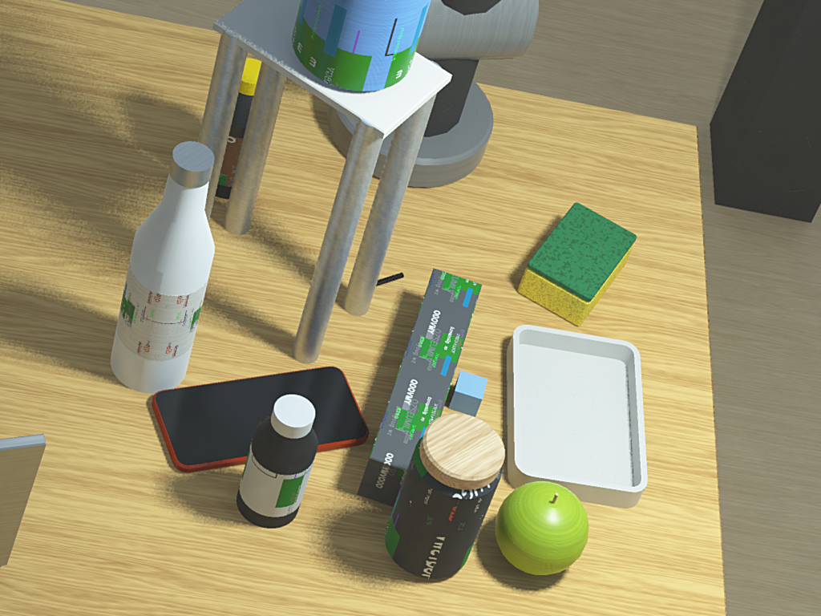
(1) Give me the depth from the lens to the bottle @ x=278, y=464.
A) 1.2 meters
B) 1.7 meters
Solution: B
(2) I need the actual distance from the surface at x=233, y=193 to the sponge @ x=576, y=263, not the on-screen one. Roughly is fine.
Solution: 0.3 meters
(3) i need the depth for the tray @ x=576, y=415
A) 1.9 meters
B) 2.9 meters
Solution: A
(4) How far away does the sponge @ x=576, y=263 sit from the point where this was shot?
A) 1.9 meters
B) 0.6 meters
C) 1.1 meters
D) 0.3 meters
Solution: A
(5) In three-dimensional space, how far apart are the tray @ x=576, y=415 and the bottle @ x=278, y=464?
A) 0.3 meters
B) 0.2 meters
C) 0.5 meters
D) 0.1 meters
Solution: A
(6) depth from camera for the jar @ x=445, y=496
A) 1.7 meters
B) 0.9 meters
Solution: A
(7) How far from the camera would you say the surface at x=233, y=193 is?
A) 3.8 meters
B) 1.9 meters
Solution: B
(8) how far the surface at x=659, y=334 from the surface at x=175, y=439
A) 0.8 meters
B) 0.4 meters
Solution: B
